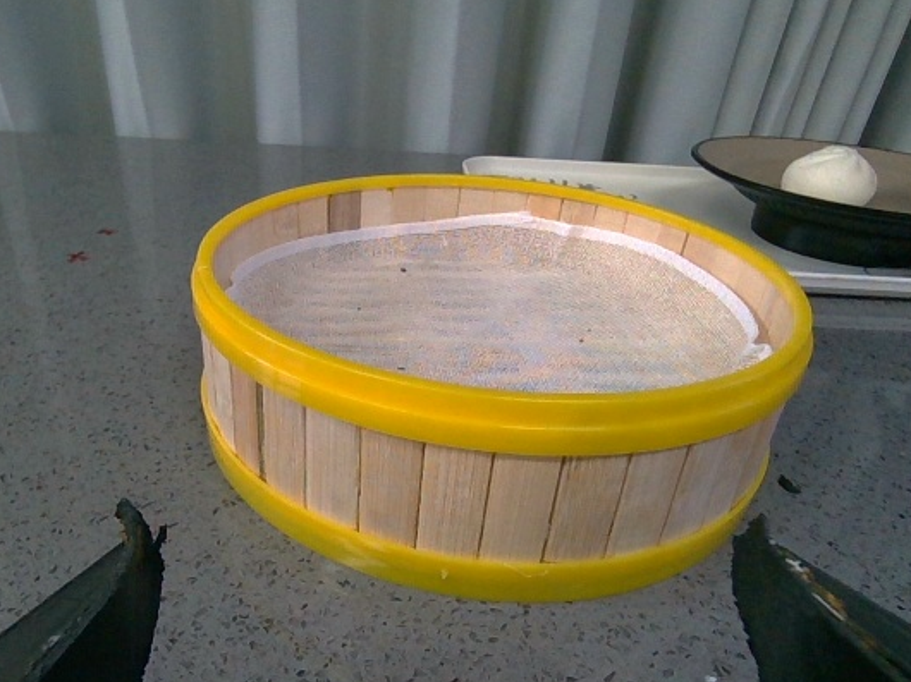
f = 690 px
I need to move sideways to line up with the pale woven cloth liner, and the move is 47 mm right.
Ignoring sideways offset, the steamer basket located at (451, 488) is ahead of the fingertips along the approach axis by 68 mm.
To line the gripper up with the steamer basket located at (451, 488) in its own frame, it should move 10 mm right and 38 mm down.
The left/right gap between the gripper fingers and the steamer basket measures 10 mm right.
